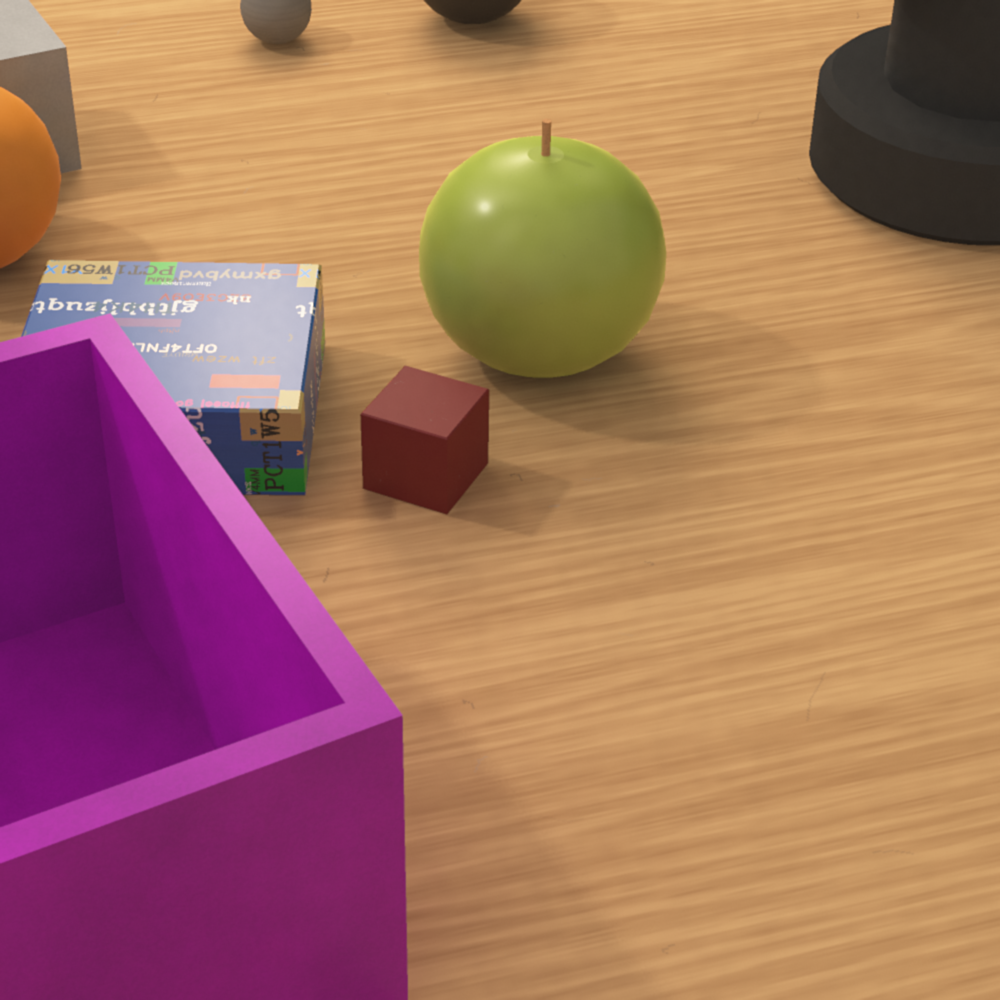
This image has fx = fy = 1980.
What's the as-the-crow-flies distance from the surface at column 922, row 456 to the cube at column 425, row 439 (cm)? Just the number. 14.0
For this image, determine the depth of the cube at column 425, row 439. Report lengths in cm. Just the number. 50.9
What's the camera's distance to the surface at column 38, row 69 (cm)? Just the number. 63.8
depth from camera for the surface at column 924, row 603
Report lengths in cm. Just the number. 49.6
